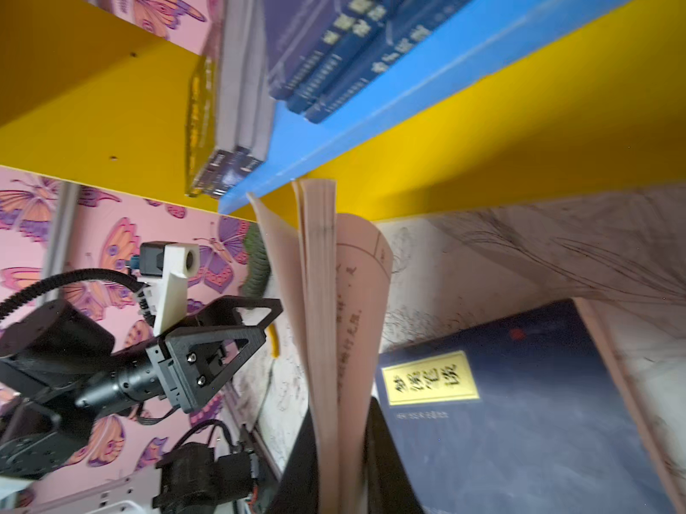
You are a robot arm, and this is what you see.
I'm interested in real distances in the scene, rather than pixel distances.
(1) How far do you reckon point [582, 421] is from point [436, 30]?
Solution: The 3D distance between point [582, 421] and point [436, 30] comes to 18.2 centimetres.
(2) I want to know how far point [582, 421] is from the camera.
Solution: The camera is separated from point [582, 421] by 15.0 centimetres.
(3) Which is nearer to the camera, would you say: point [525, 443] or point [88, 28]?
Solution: Of point [88, 28] and point [525, 443], the one nearer the lens is point [525, 443].
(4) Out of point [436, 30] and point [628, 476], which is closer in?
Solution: Comparing point [436, 30] with point [628, 476], the nearer to the camera is point [436, 30].
